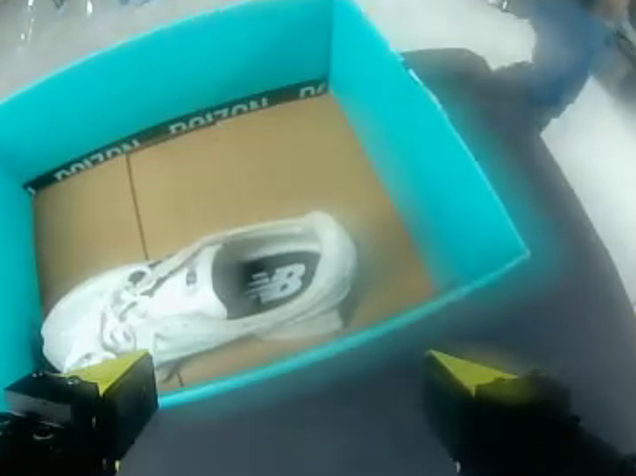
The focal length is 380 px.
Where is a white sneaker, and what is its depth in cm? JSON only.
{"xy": [271, 280], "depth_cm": 29.5}
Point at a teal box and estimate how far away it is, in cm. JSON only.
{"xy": [263, 45], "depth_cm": 33.7}
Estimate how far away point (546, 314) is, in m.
0.328
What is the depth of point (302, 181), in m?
0.386
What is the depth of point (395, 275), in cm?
34.5
